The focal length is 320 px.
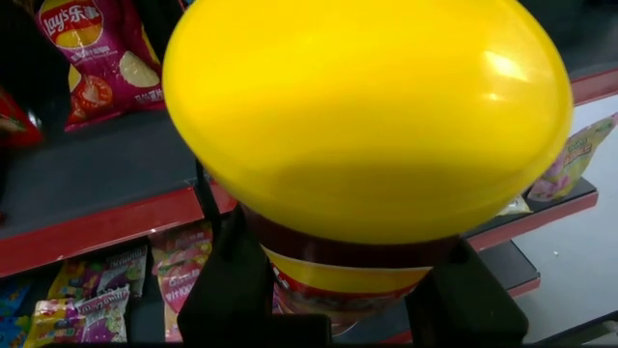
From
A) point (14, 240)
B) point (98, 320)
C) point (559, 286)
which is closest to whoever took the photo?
point (14, 240)

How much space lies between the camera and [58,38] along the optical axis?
39.7 cm

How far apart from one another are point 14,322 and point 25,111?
54.0 cm

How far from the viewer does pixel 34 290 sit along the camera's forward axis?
732 millimetres

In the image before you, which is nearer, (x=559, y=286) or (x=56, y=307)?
(x=56, y=307)

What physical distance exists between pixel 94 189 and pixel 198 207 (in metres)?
0.124

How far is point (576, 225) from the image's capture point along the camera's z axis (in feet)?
3.986

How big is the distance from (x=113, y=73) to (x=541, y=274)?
4.520 feet

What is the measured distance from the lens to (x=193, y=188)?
33.8cm

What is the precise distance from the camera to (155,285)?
0.704m

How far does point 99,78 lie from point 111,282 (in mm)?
506

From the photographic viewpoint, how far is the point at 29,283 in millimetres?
739

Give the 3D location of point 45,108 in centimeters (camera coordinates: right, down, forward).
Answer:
(-41.6, -11.1, 48.9)

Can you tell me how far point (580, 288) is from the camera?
42.93 inches

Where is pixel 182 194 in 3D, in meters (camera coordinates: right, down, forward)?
(-0.136, 0.017, 0.336)

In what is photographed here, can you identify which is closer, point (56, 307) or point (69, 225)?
point (69, 225)

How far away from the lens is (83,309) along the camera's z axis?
668mm

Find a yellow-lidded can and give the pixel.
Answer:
(366, 106)
